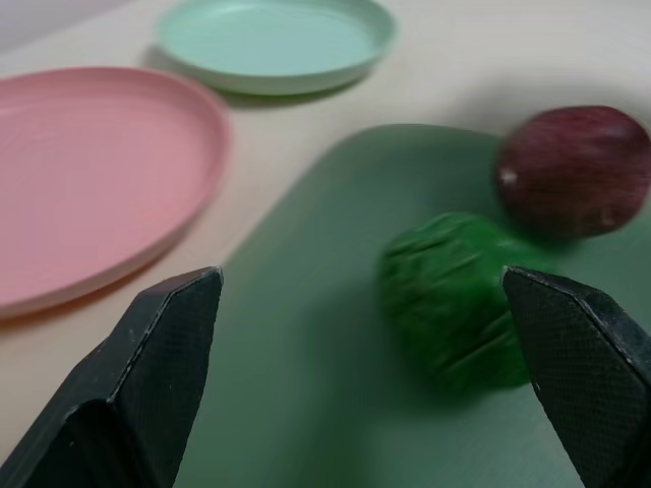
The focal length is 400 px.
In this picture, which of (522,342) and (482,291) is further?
(482,291)

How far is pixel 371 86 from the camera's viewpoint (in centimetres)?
30.9

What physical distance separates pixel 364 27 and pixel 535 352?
0.362 meters

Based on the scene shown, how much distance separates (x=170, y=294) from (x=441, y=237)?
0.086 metres

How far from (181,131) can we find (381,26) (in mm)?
209

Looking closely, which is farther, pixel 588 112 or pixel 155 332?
pixel 588 112

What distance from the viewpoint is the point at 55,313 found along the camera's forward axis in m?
0.171

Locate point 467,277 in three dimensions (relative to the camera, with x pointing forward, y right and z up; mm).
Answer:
(117, 41, -9)

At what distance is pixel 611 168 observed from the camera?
0.522 feet

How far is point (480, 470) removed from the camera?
115 millimetres

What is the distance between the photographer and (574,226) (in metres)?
0.173

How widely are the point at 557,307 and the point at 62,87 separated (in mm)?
329

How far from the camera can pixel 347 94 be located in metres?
0.300

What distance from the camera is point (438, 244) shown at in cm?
12.7

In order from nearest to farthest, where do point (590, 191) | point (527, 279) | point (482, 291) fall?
point (527, 279) → point (482, 291) → point (590, 191)

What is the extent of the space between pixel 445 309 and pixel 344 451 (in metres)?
0.055

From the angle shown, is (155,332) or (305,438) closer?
(155,332)

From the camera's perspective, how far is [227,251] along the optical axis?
0.193m

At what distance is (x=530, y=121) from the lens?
0.581 feet

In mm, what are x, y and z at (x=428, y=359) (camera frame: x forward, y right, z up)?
(125, 32, -36)

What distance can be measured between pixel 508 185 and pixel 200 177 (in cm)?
15.9

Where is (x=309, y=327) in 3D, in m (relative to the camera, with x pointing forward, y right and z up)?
(0.158, -0.006, -0.032)

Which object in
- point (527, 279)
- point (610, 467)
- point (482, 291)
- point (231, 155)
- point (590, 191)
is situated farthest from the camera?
point (231, 155)
